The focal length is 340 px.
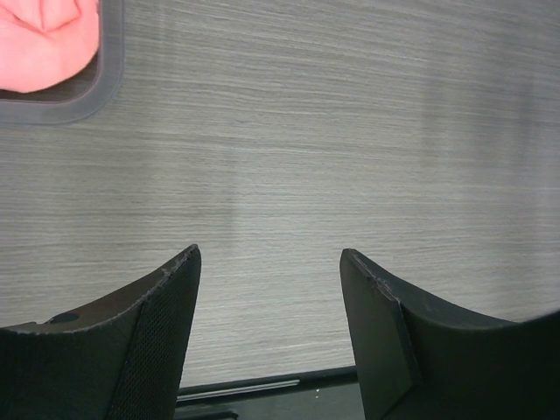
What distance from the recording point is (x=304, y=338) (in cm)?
34.7

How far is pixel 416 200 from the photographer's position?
376mm

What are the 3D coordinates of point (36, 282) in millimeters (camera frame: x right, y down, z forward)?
(-197, 57, 274)

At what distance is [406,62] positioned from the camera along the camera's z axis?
361mm

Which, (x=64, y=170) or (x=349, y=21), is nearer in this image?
(x=64, y=170)

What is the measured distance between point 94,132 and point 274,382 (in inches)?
11.21

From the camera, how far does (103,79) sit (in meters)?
0.279

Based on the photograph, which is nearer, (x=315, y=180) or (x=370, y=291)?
(x=370, y=291)

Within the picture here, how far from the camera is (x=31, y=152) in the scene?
0.268 m

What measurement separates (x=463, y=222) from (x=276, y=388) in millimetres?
278

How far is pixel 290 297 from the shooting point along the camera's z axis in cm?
34.0

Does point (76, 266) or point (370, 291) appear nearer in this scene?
point (370, 291)

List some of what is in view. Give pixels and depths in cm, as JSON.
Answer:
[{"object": "bin", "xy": [108, 83], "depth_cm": 28.0}]

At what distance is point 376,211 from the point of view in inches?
14.26

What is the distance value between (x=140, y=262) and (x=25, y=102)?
15.3cm

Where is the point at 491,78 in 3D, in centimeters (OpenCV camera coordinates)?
(24.5, -15.6, 39.5)

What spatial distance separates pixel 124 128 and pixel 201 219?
0.328ft

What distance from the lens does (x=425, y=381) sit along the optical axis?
0.068 metres
